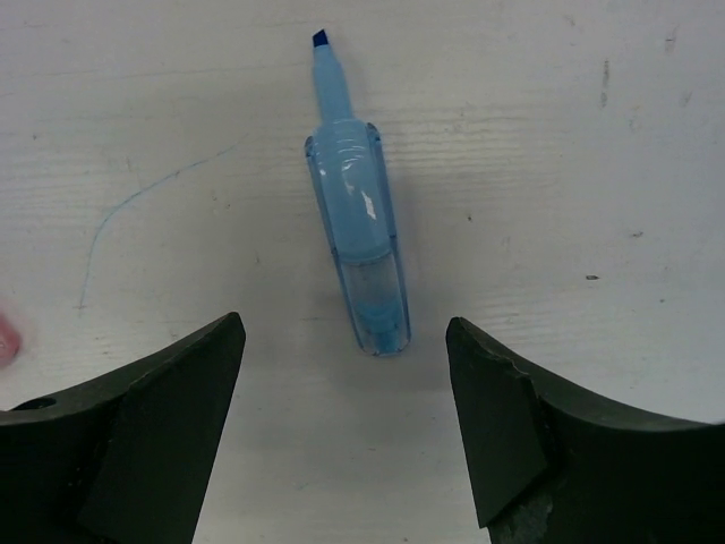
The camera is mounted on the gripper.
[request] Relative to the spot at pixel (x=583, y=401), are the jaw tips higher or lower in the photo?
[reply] Higher.
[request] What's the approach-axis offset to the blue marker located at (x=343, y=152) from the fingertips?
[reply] 5 cm.
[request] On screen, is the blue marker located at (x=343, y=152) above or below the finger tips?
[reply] Above.
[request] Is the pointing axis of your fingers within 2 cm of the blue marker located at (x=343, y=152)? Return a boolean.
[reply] False
